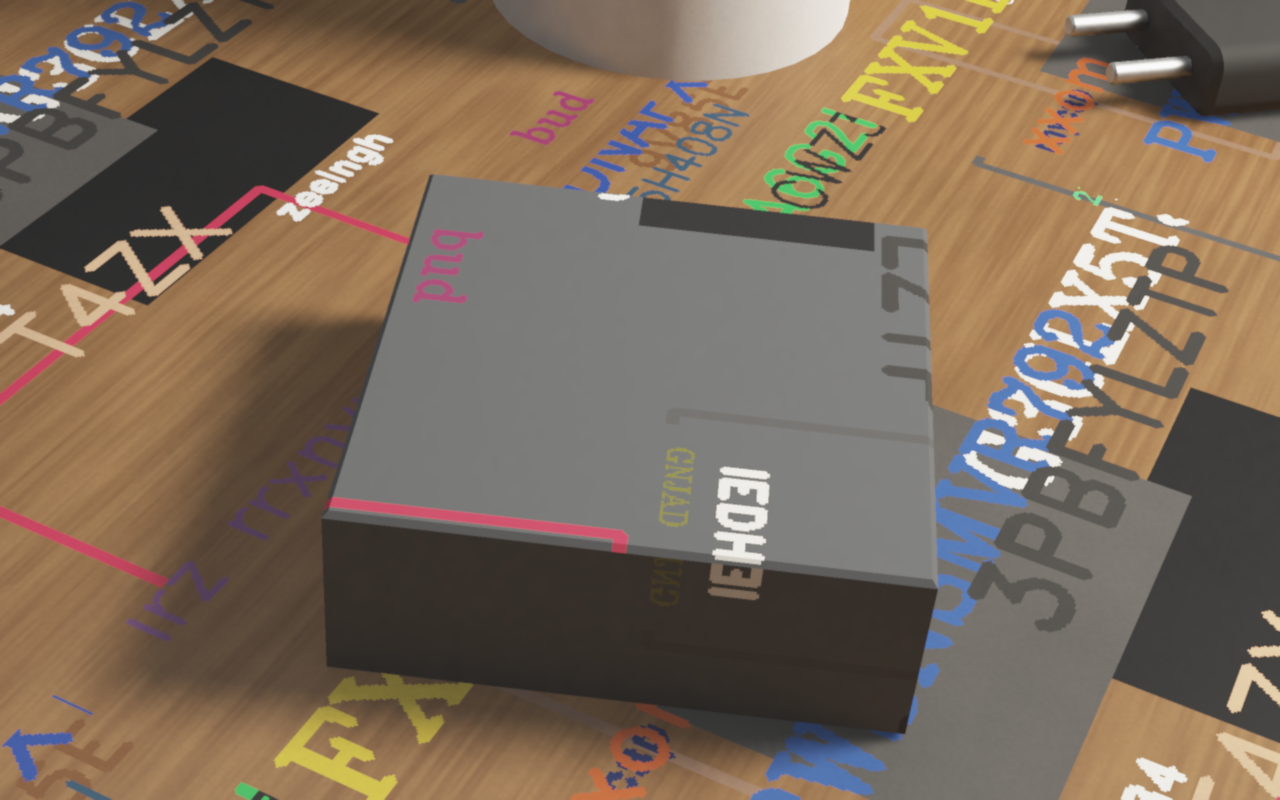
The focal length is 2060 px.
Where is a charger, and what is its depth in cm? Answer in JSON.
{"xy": [1198, 50], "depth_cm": 40.2}
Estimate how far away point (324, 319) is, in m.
0.34
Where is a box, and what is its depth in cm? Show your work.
Position in the image: (644, 458)
Edges: (354, 415), (934, 483)
Apparent size = sqrt((934 - 354)^2 + (483 - 415)^2) = 584 px
Real size ≈ 7.8 cm
Depth = focal length * real size / apparent size = 2060 * 7.8 / 584 = 27.5 cm
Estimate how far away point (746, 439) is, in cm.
27.6
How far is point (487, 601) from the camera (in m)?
0.27
